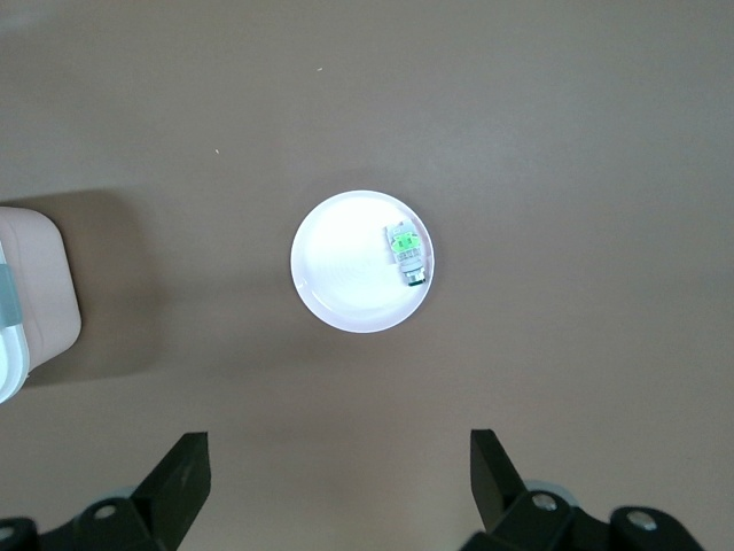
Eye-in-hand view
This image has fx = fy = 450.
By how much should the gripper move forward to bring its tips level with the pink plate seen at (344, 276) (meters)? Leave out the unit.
0.429

